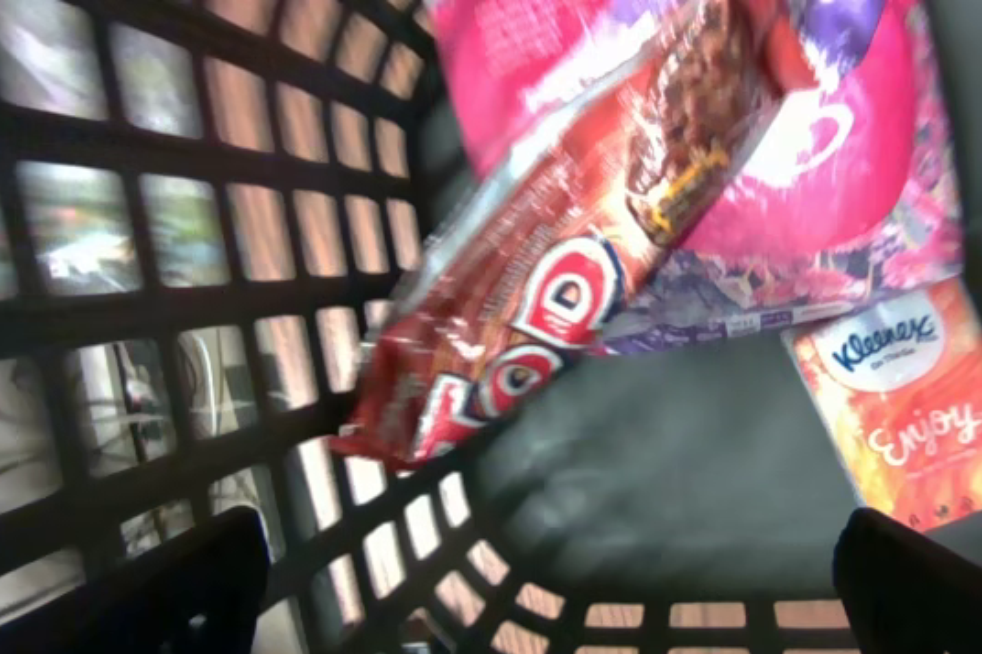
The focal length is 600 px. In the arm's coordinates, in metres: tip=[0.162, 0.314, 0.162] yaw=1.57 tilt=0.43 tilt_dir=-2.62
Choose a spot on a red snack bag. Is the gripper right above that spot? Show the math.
Red snack bag: pixel (550, 248)
Where the gripper would land: (624, 388)
Gap right in the image ~ -0.015 m
Gap up in the image ~ 0.050 m
Image right, in the arm's axes = (cos(yaw), sin(yaw)) = (cos(1.57), sin(1.57)) = (0.001, 1.000)
Image up, in the arm's axes = (-sin(yaw), cos(yaw)) = (-1.000, 0.001)
Move = gap right * image right + gap up * image up = -0.015 * (0.001, 1.000) + 0.050 * (-1.000, 0.001) = (-0.050, -0.015) m
Target = tip + move = (0.162, 0.314) + (-0.050, -0.015) = (0.112, 0.299) m
Length of the move = sqrt((-0.050)**2 + (-0.015)**2) = 0.052 m
Lined up (within 0.02 m)? 0.052 >= 0.02, so no
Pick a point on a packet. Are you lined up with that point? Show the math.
Packet: pixel (896, 363)
Where the gripper would land: (624, 388)
Gap right in the image ~ 0.085 m
Gap up in the image ~ 0.018 m
Image right, in the arm's axes = (cos(yaw), sin(yaw)) = (cos(1.57), sin(1.57)) = (0.001, 1.000)
Image up, in the arm's axes = (-sin(yaw), cos(yaw)) = (-1.000, 0.001)
Move = gap right * image right + gap up * image up = 0.085 * (0.001, 1.000) + 0.018 * (-1.000, 0.001) = (-0.018, 0.085) m
Target = tip + move = (0.162, 0.314) + (-0.018, 0.085) = (0.144, 0.399) m
Length of the move = sqrt((-0.018)**2 + 0.085**2) = 0.087 m
Lined up (within 0.02 m)? 0.087 >= 0.02, so no
